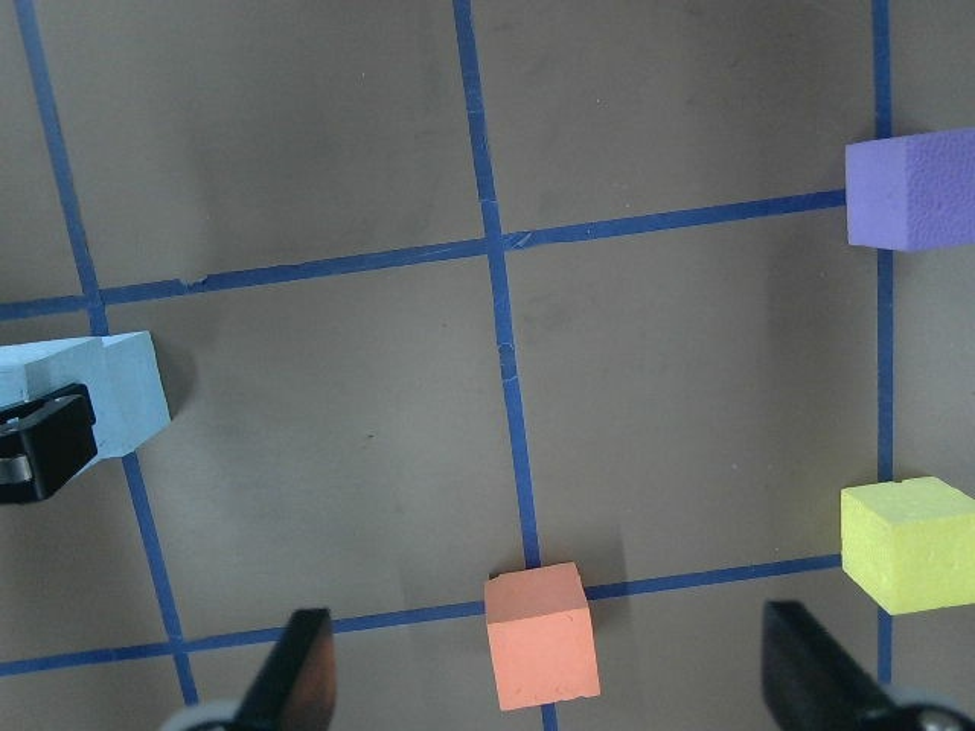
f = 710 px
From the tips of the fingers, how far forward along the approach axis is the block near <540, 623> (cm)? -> About 24.8 centimeters.
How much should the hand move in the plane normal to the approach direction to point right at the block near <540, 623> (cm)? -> Right: 1.7 centimeters; down: 12.4 centimeters.
